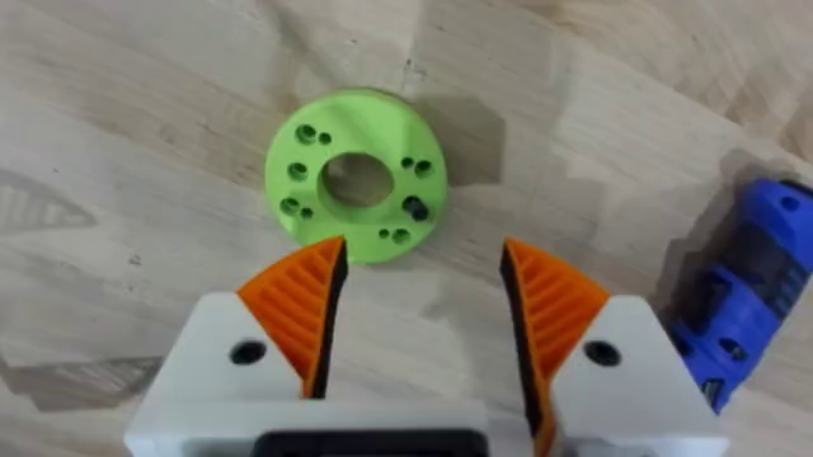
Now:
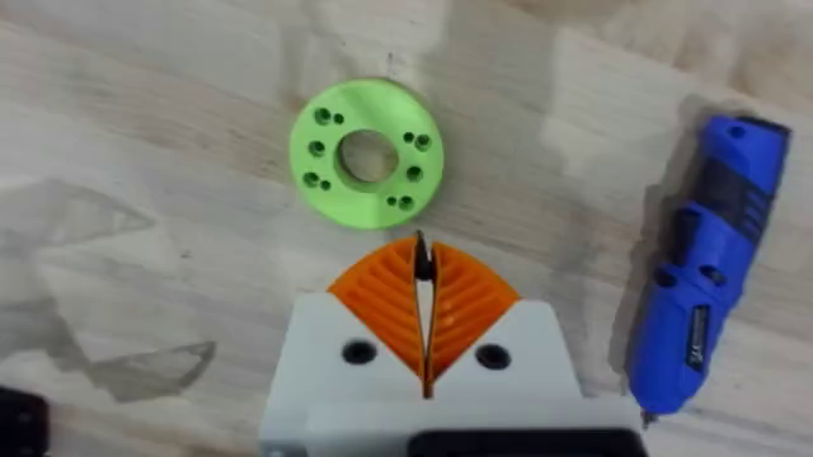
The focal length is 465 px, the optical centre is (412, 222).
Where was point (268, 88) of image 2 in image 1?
[255, 81]
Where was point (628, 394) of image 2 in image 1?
hidden
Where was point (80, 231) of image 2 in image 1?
[5, 221]
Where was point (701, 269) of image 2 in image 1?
[721, 341]
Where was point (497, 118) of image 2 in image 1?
[520, 149]
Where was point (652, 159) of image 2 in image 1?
[682, 212]
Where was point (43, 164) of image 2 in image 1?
out of view
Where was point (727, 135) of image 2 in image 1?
[776, 204]
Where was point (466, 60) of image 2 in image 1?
[496, 78]
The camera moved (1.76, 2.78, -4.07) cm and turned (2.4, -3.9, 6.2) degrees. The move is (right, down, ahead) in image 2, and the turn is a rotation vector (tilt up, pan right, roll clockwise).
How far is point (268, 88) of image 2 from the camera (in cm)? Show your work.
Same point in image 1: (255, 81)
Lens distortion: small
Without the rotation = (255, 81) rotated by (-2.4, 3.9, -6.2) degrees = (278, 120)
Disparity in y = 120 − 88 = 32 px
Pixels from centre = 120 − 222 = -102 px
Depth = (focal length × move down − pixels from centre × move ahead) / disparity = (465 × 2.78 − (-102) × (-4.07)) / 32 = (1292.7 − 415.14) / 32 = 877.56 / 32 = 27.4 cm
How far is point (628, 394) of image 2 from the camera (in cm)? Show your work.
Same point in image 1: hidden, so can't triangulate
Estimated depth ≈ 37.1 cm
